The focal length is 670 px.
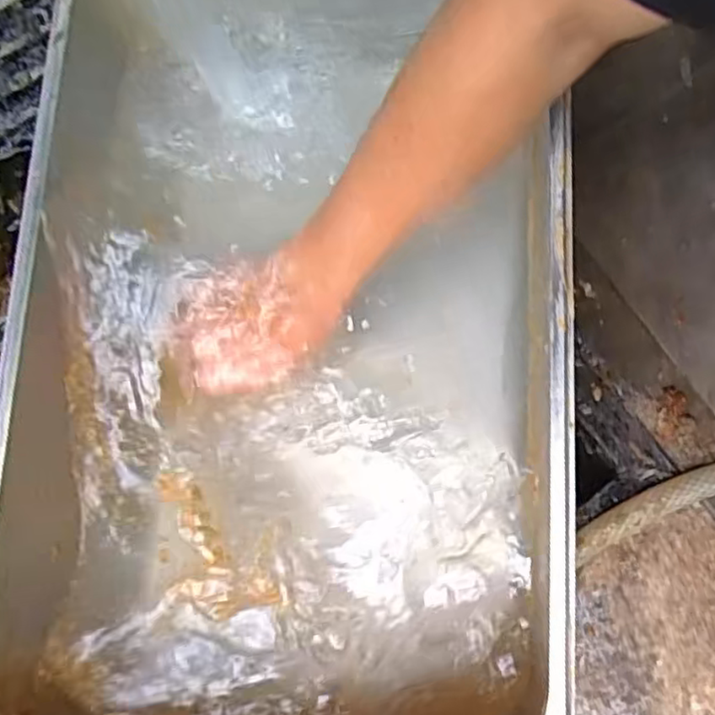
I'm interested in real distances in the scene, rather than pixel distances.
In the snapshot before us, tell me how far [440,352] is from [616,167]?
0.754ft

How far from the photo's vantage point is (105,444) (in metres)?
0.466

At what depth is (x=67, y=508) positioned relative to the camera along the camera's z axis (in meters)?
0.456

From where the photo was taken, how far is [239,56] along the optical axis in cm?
50.8

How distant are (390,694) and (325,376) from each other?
0.685 feet

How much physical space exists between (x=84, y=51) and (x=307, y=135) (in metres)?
0.147

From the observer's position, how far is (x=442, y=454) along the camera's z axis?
16.89 inches

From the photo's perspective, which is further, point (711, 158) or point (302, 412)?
point (711, 158)

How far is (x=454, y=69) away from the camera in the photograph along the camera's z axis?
311 mm

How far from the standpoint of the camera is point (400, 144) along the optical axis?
1.131 ft

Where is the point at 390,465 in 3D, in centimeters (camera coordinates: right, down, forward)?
(2.5, 7.1, 43.6)

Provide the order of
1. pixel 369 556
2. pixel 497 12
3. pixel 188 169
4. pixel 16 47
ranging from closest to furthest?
1. pixel 497 12
2. pixel 369 556
3. pixel 188 169
4. pixel 16 47

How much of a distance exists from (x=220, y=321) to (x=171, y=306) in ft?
0.101

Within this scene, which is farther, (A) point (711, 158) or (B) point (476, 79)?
(A) point (711, 158)

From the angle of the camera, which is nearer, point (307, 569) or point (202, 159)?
point (307, 569)

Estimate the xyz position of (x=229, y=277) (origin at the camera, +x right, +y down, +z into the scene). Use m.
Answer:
(-0.076, -0.049, 0.458)

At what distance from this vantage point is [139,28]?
505 millimetres

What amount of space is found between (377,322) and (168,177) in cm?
16.6

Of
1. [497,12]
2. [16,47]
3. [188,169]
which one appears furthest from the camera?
[16,47]

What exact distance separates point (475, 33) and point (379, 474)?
26.2 cm

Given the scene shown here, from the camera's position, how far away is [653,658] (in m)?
0.446

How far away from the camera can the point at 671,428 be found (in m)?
0.472

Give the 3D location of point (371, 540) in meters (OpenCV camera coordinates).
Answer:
(0.012, 0.118, 0.427)
